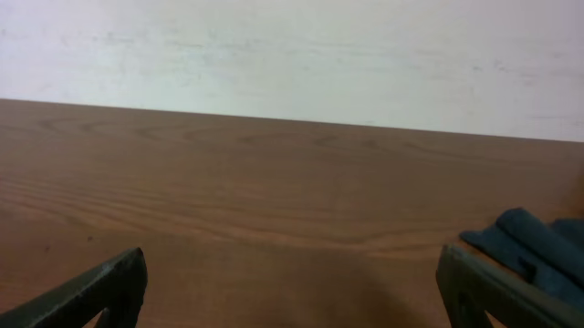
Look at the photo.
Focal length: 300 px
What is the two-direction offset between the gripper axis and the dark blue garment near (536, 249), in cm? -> Right 25.2 cm, down 13.5 cm.
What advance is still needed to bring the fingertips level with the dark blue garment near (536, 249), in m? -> 0.167 m.
